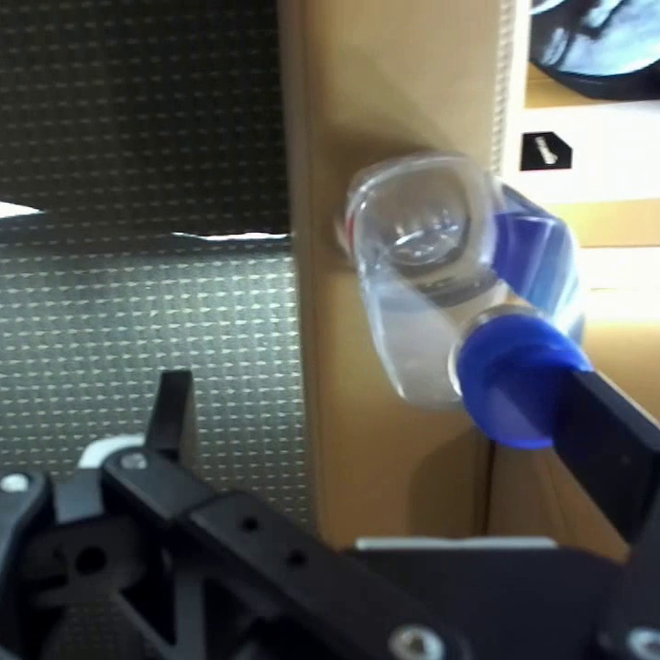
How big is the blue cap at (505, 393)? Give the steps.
True size ≈ 3.2 cm
Endpoints: (484, 433), (546, 321)
Apparent size = √((546 − 484)² + (433 − 321)²) = 128 px
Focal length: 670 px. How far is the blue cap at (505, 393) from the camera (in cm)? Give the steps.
Depth = focal length × true size / apparent size = 670 × 3.2 / 128 = 16.8 cm
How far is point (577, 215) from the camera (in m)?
0.400
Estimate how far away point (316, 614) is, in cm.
7.4
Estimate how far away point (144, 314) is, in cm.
106.7
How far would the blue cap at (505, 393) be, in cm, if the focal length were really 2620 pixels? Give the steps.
Depth = focal length × true size / apparent size = 2620 × 3.2 / 128 = 65.5 cm
